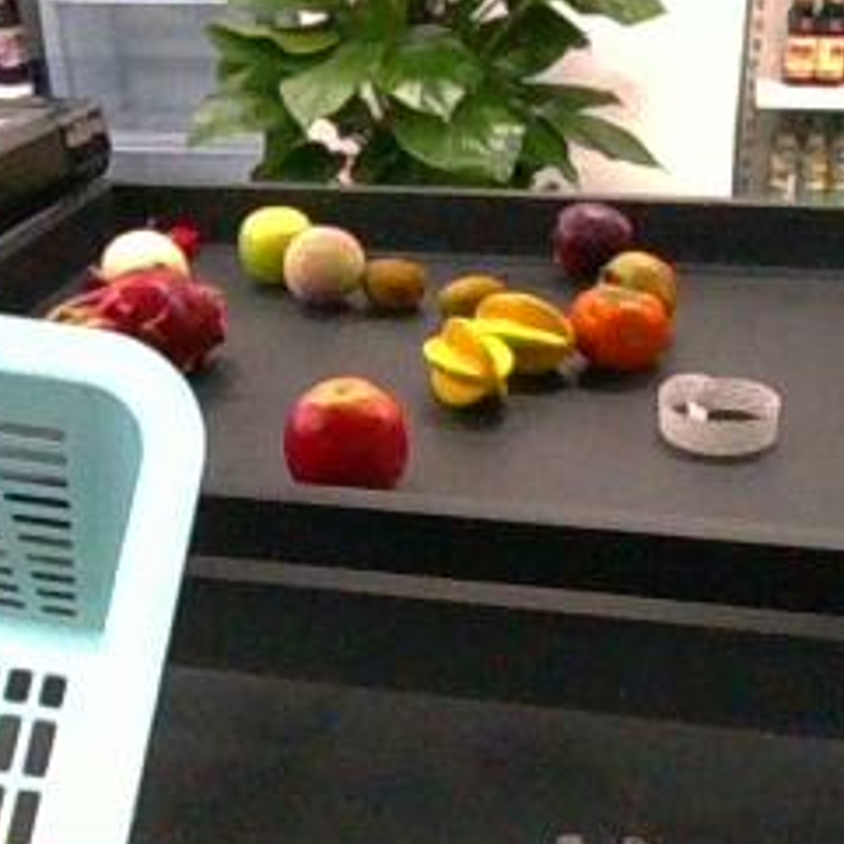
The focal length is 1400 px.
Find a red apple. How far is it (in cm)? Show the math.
Position in the image: (348, 436)
Edge pixels: (285, 432), (407, 432)
Apparent span = 407 - 285 = 122 px
Actual span ≈ 9.3 cm
Distance = focal length * actual span / apparent span = 1400 * 9.3 / 122 = 106.7 cm
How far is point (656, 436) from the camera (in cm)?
117.0
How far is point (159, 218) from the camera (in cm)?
163.5
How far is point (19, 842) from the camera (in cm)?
54.8
